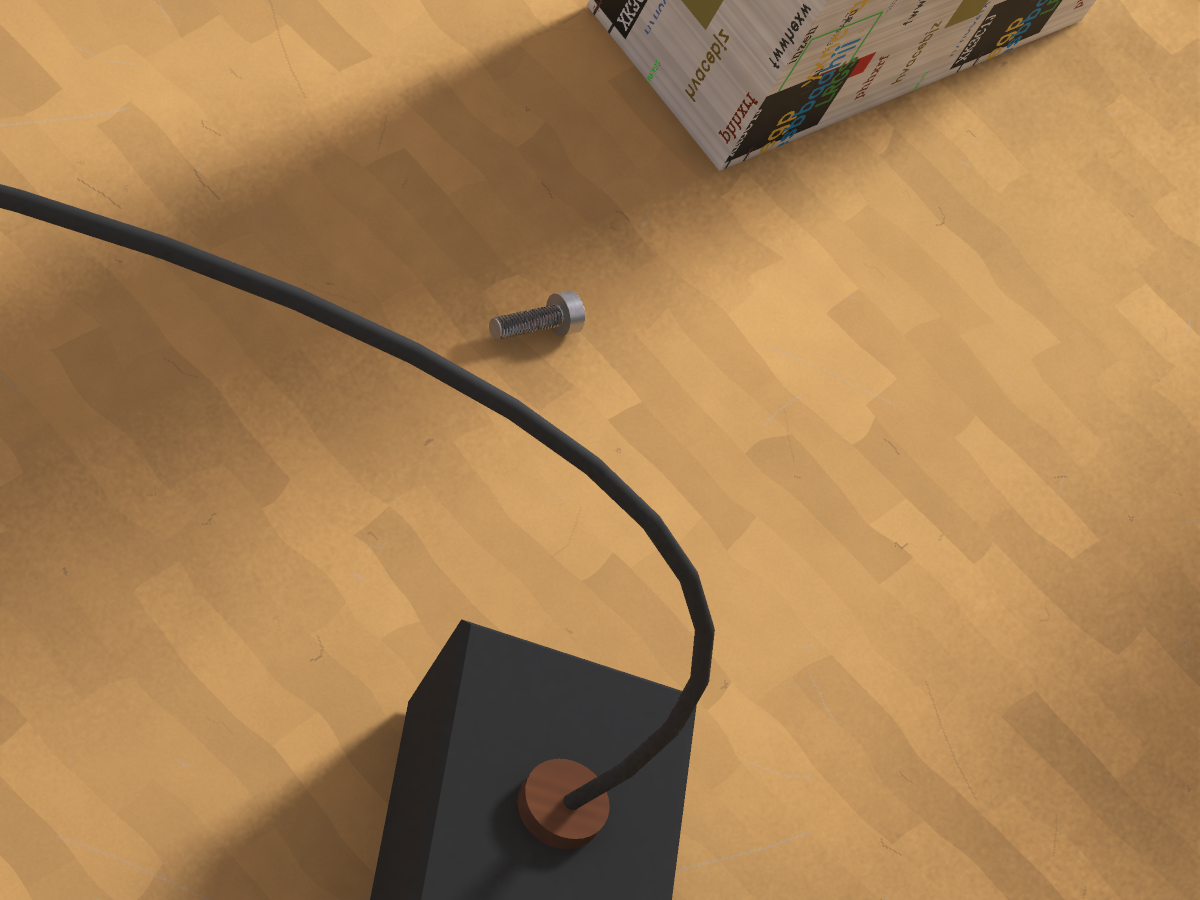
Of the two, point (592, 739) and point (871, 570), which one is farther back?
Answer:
point (871, 570)
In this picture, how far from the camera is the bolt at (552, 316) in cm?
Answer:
85
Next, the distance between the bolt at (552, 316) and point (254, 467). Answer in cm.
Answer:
10
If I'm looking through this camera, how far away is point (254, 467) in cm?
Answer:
80
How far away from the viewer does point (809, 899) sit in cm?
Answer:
79
